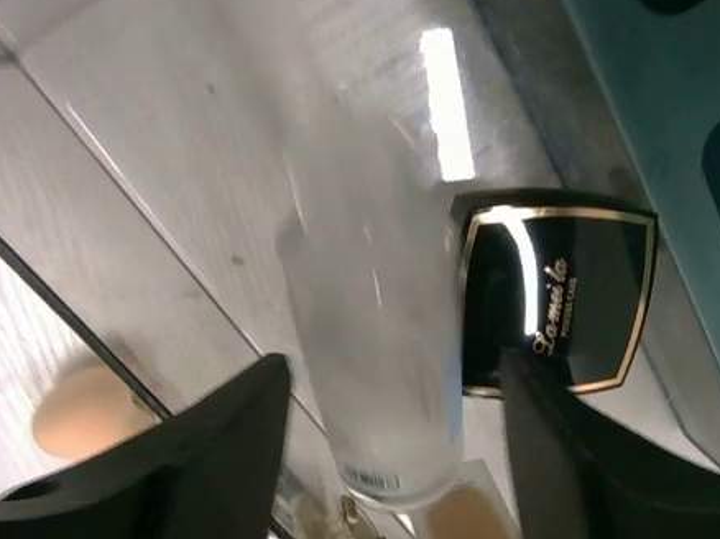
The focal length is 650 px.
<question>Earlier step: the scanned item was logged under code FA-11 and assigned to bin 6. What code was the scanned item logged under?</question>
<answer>Code FA-11</answer>
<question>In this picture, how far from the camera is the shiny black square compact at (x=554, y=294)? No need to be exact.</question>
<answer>0.20 metres</answer>
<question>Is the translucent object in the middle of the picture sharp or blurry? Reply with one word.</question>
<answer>Blurry</answer>
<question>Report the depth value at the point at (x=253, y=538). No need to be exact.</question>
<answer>0.12 metres</answer>
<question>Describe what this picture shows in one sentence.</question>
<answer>A blurry translucent bottle-like object is seen between two dark gripper fingers, with a shiny black gold-trimmed case to its right and a rounded tan object at the lower left, over a pale surface.</answer>
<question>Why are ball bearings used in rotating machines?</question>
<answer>They reduce friction between moving parts so that shafts can turn smoothly.</answer>
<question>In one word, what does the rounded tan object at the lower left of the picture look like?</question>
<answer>Egg</answer>
